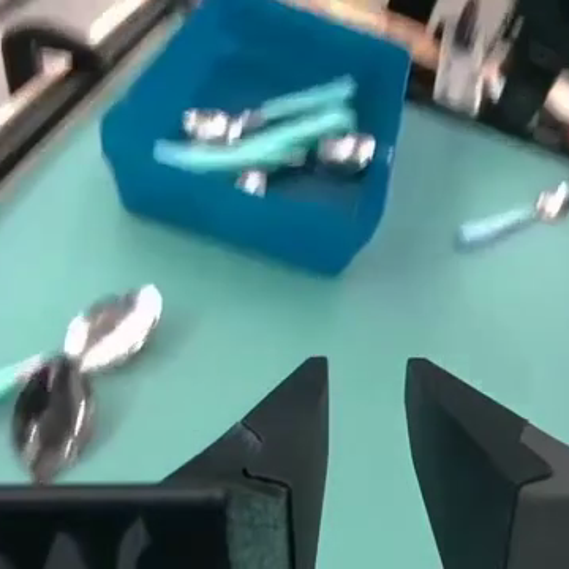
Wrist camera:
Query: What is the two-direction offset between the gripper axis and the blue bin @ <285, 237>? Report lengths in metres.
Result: left 0.035 metres, down 0.028 metres
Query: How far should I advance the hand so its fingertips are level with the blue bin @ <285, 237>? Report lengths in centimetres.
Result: 23.2 centimetres
